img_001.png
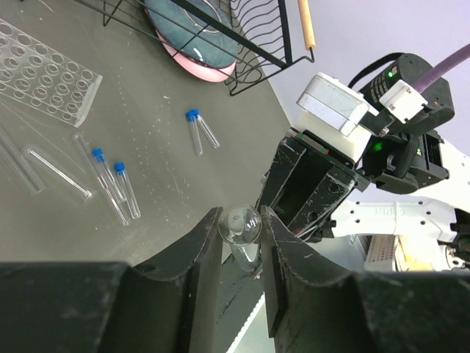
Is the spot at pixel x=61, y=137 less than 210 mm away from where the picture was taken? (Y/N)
N
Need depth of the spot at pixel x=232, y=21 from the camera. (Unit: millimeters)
around 689 mm
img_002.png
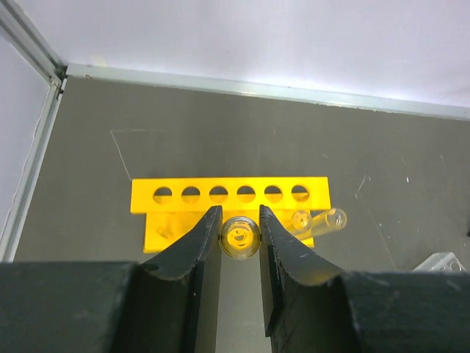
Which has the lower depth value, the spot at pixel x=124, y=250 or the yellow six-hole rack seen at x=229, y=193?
the yellow six-hole rack seen at x=229, y=193
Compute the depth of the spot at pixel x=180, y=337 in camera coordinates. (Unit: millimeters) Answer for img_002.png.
around 66 mm
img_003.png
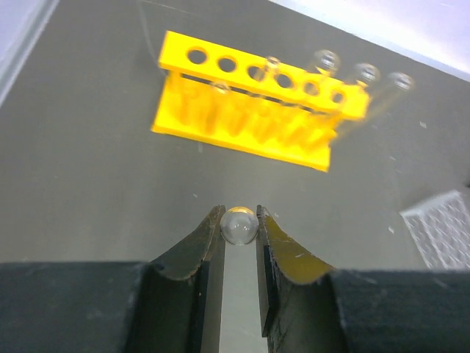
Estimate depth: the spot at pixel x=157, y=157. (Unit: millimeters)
around 350 mm
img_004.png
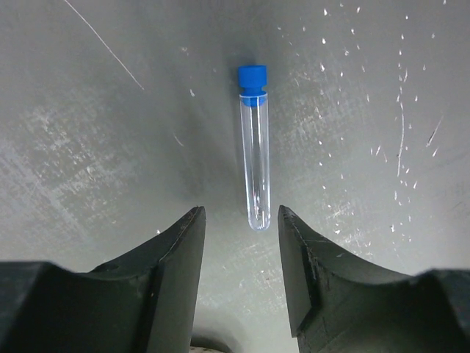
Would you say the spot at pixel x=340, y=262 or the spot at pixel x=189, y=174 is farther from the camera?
the spot at pixel x=189, y=174
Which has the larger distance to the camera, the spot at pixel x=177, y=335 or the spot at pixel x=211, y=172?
the spot at pixel x=211, y=172
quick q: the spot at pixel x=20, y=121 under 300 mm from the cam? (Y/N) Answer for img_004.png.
Y
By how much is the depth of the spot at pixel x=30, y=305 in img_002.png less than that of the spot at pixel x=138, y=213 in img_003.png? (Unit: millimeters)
298 mm
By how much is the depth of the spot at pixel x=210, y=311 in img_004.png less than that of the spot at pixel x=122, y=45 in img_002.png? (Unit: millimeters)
239 mm
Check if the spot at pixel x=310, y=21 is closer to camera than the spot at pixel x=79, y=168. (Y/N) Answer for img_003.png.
N
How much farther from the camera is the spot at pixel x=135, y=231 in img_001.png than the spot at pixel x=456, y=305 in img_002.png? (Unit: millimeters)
403 mm
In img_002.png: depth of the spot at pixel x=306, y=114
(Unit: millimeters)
around 471 mm
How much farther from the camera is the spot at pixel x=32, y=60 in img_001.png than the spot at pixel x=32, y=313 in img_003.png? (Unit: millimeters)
323 mm
